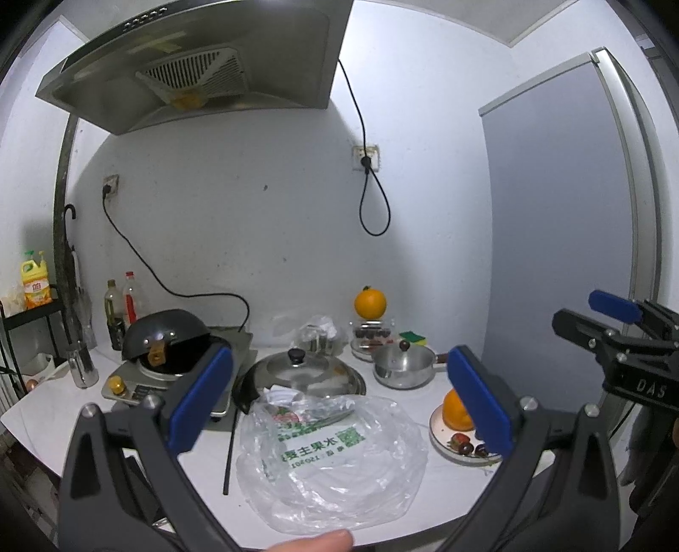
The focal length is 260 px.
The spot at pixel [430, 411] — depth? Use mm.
489 mm
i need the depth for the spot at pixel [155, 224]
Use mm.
759 mm
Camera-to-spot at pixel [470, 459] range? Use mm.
302 mm
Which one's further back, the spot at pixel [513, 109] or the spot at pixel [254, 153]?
the spot at pixel [254, 153]
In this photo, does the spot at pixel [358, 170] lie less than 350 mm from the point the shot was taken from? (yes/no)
no
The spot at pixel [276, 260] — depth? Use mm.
837 mm
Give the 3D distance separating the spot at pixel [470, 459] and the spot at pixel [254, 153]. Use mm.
989 mm
